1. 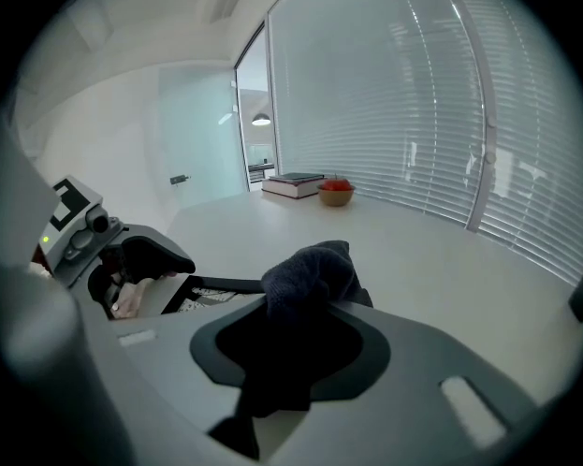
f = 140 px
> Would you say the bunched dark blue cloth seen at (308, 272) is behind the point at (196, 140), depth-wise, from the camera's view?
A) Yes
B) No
B) No
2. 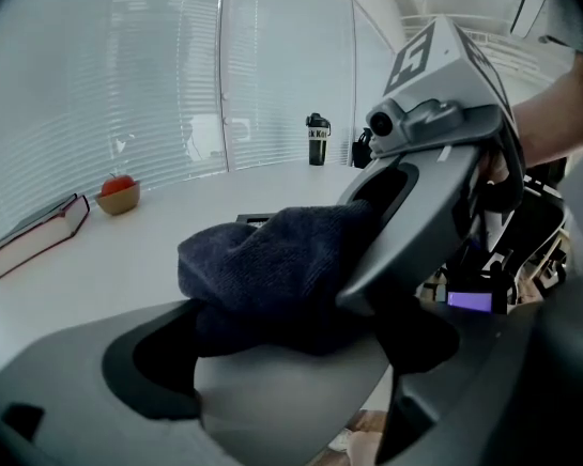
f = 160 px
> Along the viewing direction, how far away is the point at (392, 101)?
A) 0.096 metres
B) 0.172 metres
A) 0.096 metres
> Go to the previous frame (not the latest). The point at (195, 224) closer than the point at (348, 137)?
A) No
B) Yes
B) Yes
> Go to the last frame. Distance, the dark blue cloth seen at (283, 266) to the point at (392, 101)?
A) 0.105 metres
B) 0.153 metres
B) 0.153 metres
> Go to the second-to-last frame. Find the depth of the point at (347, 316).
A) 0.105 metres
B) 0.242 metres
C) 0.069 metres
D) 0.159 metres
C) 0.069 metres
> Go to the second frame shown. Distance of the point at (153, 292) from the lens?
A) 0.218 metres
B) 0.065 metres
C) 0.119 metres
C) 0.119 metres
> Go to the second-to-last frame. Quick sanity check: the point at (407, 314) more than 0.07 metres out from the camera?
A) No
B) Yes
B) Yes
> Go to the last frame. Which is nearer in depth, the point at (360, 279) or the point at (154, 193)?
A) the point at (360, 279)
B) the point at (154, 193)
A) the point at (360, 279)
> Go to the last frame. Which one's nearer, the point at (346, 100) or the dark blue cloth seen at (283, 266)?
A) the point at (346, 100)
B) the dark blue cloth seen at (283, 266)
B) the dark blue cloth seen at (283, 266)
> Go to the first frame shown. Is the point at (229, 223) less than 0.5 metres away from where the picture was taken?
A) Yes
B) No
A) Yes
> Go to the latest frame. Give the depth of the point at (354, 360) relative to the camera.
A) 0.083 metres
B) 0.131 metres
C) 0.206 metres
A) 0.083 metres
